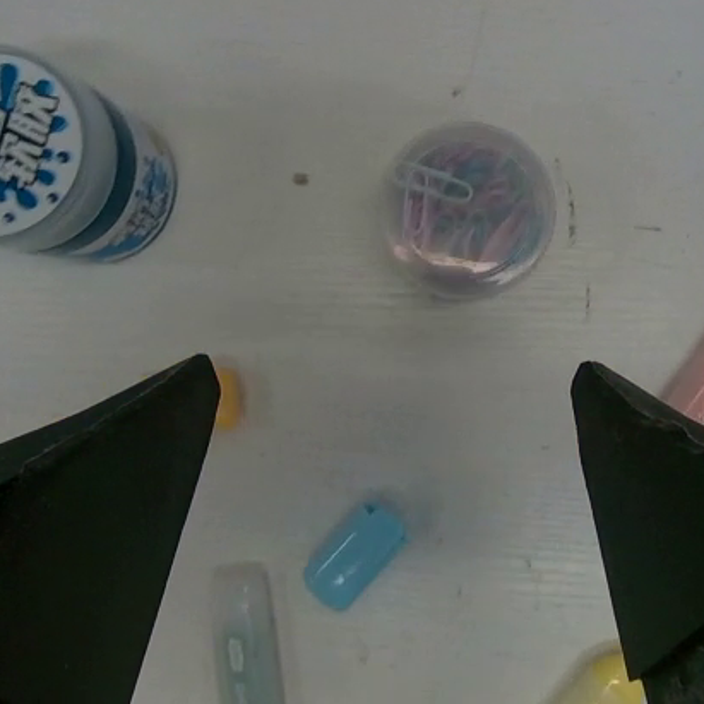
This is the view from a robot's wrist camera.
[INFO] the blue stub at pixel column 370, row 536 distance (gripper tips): 13 cm
